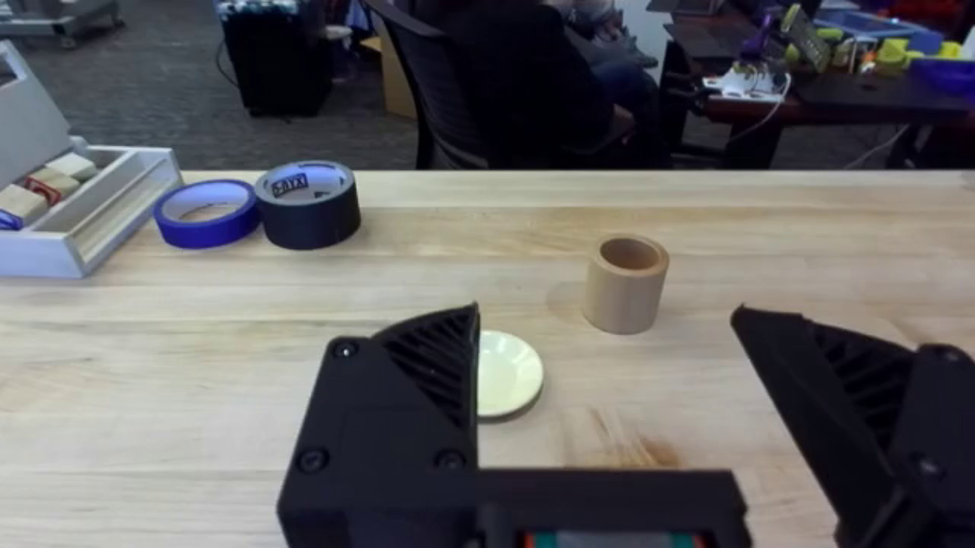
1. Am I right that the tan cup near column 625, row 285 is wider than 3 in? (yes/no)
No
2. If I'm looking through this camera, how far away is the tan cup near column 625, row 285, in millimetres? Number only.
403
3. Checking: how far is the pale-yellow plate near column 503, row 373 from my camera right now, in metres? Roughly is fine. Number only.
0.39
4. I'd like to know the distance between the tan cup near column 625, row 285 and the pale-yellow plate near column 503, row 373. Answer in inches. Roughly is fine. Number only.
4
